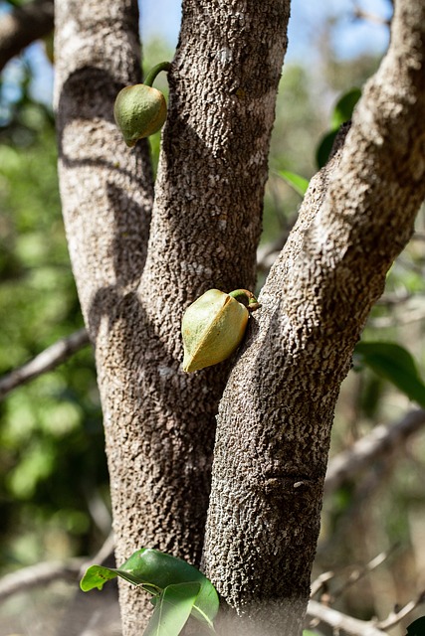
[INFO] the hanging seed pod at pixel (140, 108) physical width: 2.1 cm
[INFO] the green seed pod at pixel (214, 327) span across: 2.3 cm
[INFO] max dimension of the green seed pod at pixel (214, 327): 3.7 cm
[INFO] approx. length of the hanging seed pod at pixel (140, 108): 3.5 cm
